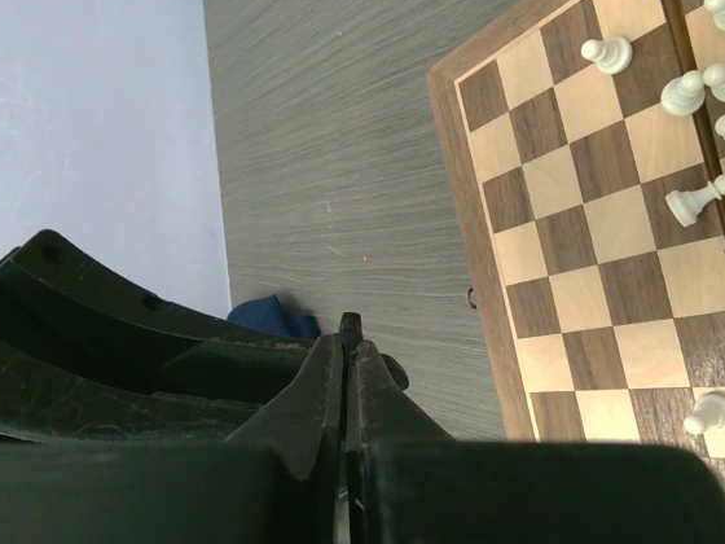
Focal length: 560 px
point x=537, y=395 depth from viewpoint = 311 millimetres
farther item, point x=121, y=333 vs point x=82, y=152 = point x=82, y=152
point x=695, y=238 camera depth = 235 millimetres
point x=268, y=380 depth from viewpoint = 165 millimetres
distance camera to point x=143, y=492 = 31 millimetres
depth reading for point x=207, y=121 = 709 millimetres
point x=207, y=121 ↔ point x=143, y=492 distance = 731 millimetres
